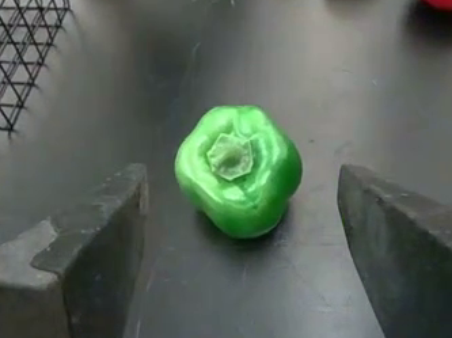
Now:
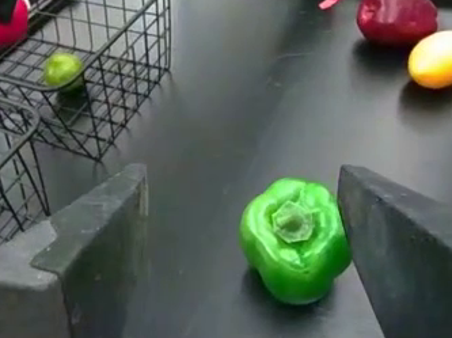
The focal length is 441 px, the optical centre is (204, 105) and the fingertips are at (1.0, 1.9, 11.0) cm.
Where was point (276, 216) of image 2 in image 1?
[212, 154]
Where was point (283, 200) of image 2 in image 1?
[215, 134]
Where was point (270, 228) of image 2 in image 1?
[208, 169]
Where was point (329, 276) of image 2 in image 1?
[279, 203]
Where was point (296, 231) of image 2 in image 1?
[236, 165]
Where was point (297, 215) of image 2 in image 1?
[234, 148]
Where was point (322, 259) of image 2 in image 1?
[269, 190]
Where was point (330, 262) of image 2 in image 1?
[278, 189]
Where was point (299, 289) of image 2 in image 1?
[251, 225]
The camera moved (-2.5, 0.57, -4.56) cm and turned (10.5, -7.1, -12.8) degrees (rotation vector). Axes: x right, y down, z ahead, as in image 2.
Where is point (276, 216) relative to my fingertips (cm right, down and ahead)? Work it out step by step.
In image 1: (212, 154)
Lens distortion: small
With the camera's turn undone = (212, 154) rotated by (-10.5, 7.1, 12.8) degrees = (247, 246)
Disparity in y = 246 - 216 = 30 px
Pixels from centre = 246 - 105 = 141 px
Depth = (focal length * move down - pixels from centre * move ahead) / disparity = (441 * 0.57 - 141 * (-4.56)) / 30 = (251.37 - (-642.96)) / 30 = 894.33 / 30 = 29.8 cm
Right of the camera = (x - centre x) * depth / focal length = (276 - 204) * 29.8 / 441 = 4.9 cm
Down from the camera = (y - centre y) * depth / focal length = (216 - 105) * 29.8 / 441 = 7.5 cm
Offset = (right, down, depth) - fingertips = (4.9, 7.5, 29.8) - (1.0, 1.9, 11.0) = (3.9, 5.6, 18.8) cm
Would closing now pinch that exact spot? no
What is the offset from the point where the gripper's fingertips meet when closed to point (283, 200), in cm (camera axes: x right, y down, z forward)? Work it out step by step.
In image 1: (215, 134)
Lens distortion: small
With the camera's turn undone = (215, 134) rotated by (-10.5, 7.1, 12.8) degrees = (255, 225)
Disparity in x = 255 - 283 = -28 px
Pixels from centre = 255 - 204 = 51 px
Depth = (focal length * move right - pixels from centre * move ahead) / disparity = (441 * (-2.5) - 51 * (-4.56)) / (-28) = (-1102.5 - (-232.56)) / (-28) = -869.94 / (-28) = 31.1 cm
Right of the camera = (x - centre x) * depth / focal length = (283 - 204) * 31.1 / 441 = 5.6 cm
Down from the camera = (y - centre y) * depth / focal length = (200 - 105) * 31.1 / 441 = 6.7 cm
Offset = (right, down, depth) - fingertips = (5.6, 6.7, 31.1) - (1.0, 1.9, 11.0) = (4.6, 4.8, 20.1) cm
Would closing now pinch that exact spot? no
